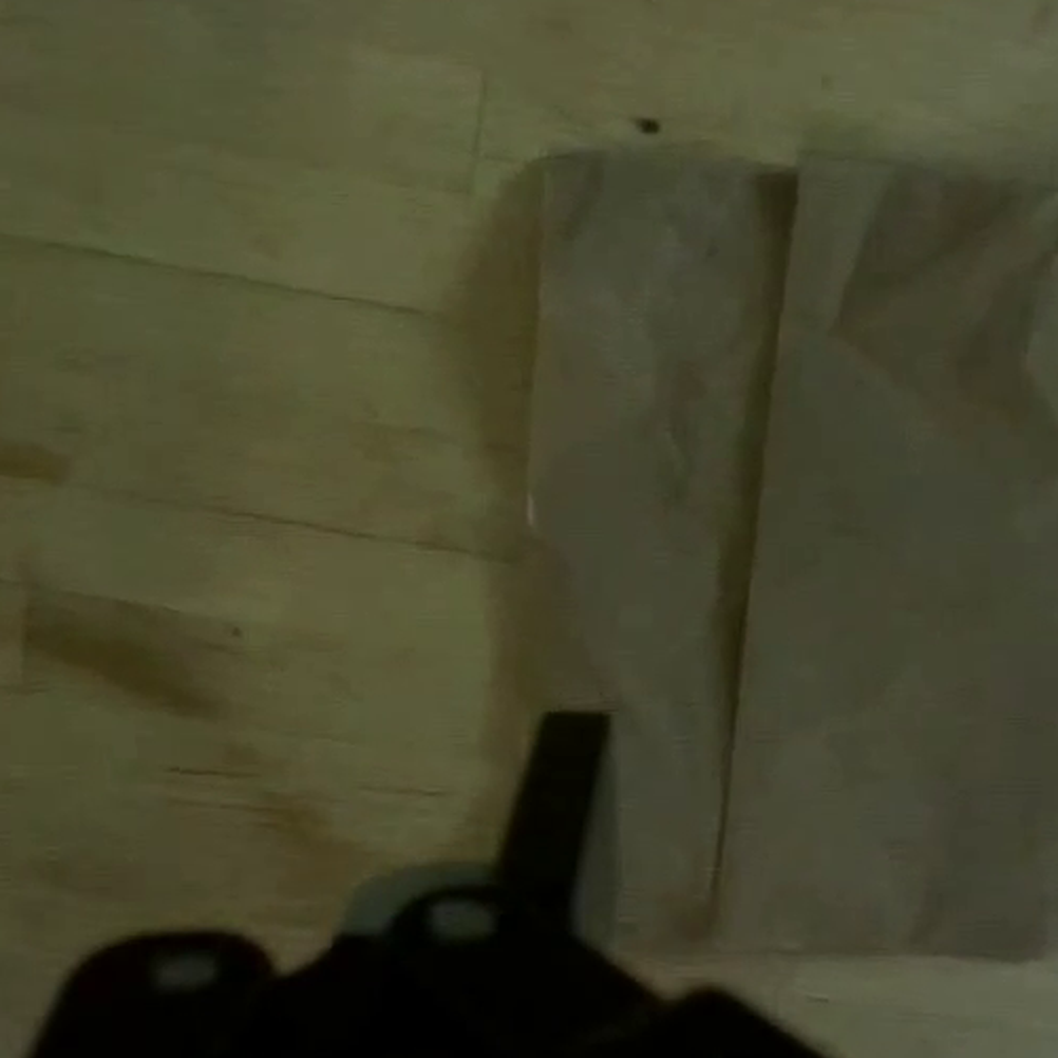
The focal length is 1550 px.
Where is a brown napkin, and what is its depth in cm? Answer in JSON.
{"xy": [987, 294], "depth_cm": 29.8}
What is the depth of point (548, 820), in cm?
13.3
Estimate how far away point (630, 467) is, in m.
0.31
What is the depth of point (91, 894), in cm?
34.0
